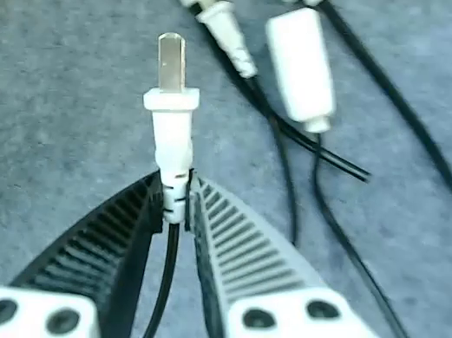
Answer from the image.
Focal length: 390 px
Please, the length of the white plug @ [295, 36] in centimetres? At its longest, the white plug @ [295, 36] measures roughly 5.6 cm.
